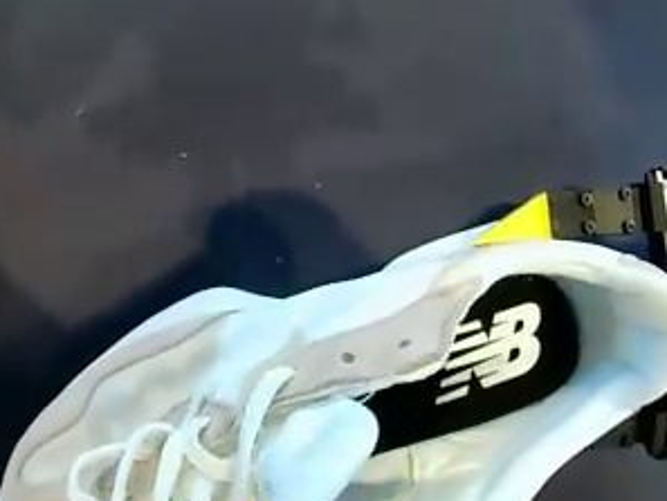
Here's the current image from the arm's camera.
Range to the spot at (16, 122), in centimeters? Answer: 19.3 cm
Range to the spot at (380, 324), in centimeters? Answer: 13.3 cm
Range to the spot at (515, 39), in centimeters? Answer: 25.6 cm
Range to the spot at (519, 371), in centimeters? Answer: 19.4 cm
Range to the spot at (90, 246), in centimeters? Answer: 19.8 cm
Range to the spot at (353, 79), in centimeters? Answer: 23.1 cm
How far back from the lens is the spot at (21, 383), in centimeters? Answer: 18.6 cm
